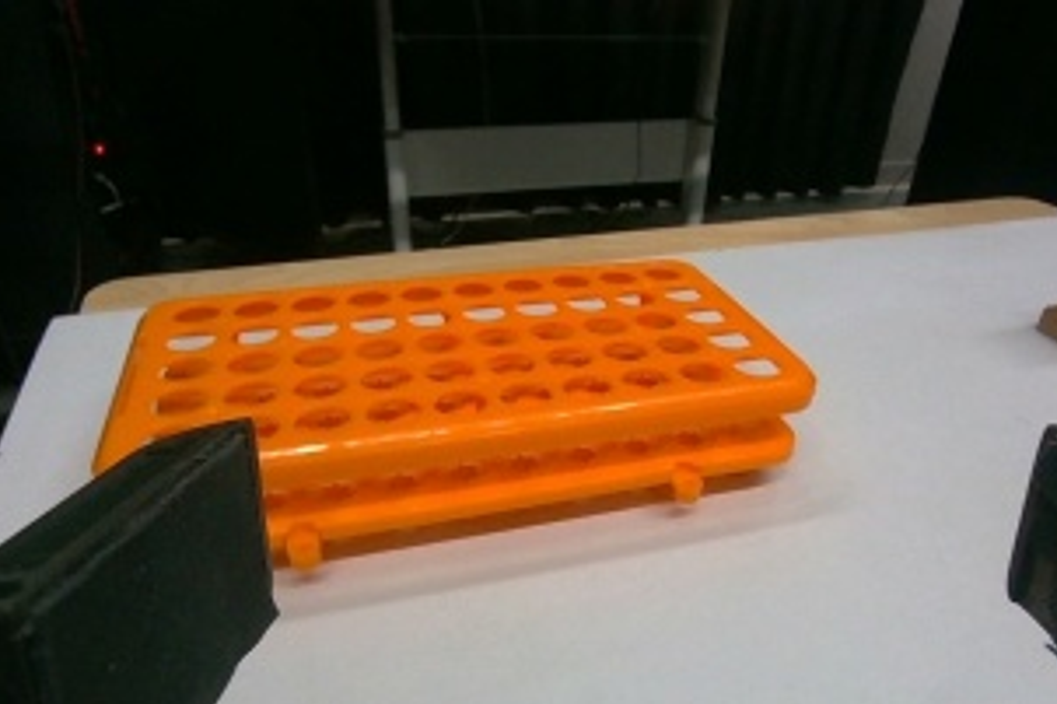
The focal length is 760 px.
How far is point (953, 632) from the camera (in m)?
0.246
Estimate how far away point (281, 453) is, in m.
0.235
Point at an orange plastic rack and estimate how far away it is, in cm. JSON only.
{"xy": [470, 394], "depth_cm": 26.7}
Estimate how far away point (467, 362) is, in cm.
28.3
